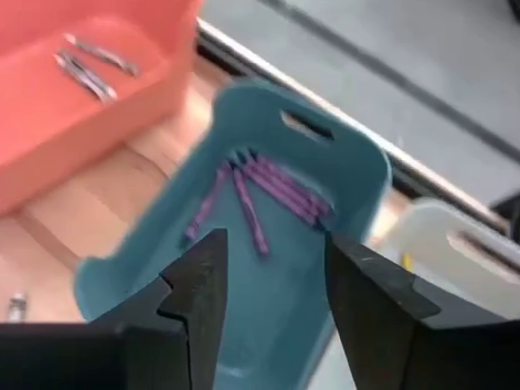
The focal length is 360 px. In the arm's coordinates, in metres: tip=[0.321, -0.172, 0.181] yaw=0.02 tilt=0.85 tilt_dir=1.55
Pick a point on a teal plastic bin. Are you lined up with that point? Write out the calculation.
Teal plastic bin: at (277, 333)
Going straight down, the gripper lands at: (254, 327)
Gap right in the image ≈ 0.017 m
Gap up in the image ≈ -0.004 m
Image right, in the arm's axes = (cos(yaw), sin(yaw)) = (cos(0.02), sin(0.02)) = (1.000, 0.020)
Image up, in the arm's axes = (-sin(yaw), cos(yaw)) = (-0.020, 1.000)
Move = gap right × image right + gap up × image up = 0.017 × (1.000, 0.020) + (-0.004) × (-0.020, 1.000) = (0.017, -0.004) m
New position = tip + move = (0.321, -0.172) + (0.017, -0.004) = (0.338, -0.176) m
Distance to move = √(0.017² + (-0.004)²) = 0.017 m
Lined up (within 0.02 m)? 0.017 < 0.02, so yes
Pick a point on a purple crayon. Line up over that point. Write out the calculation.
Purple crayon: at (223, 170)
Going straight down, the gripper lands at: (254, 327)
Gap right in the image ≈ -0.027 m
Gap up in the image ≈ 0.131 m
Image right, in the arm's axes = (cos(yaw), sin(yaw)) = (cos(0.02), sin(0.02)) = (1.000, 0.020)
Image up, in the arm's axes = (-sin(yaw), cos(yaw)) = (-0.020, 1.000)
Move = gap right × image right + gap up × image up = -0.027 × (1.000, 0.020) + 0.131 × (-0.020, 1.000) = (-0.030, 0.130) m
New position = tip + move = (0.321, -0.172) + (-0.030, 0.130) = (0.291, -0.042) m
Distance to move = √((-0.030)² + 0.130²) = 0.133 m
Lined up before the move (within 0.02 m)? 0.133 ≥ 0.02, so no
